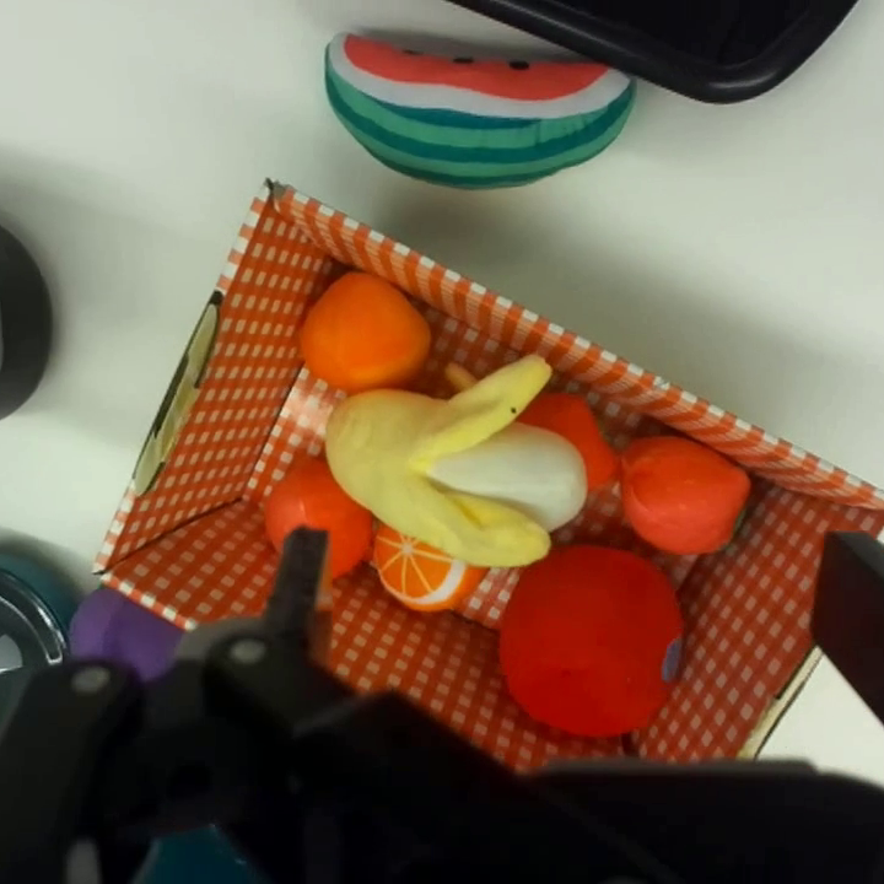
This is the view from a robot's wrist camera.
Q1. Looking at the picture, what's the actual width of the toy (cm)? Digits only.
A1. 7.9

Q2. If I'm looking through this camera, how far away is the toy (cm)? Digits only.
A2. 39.5

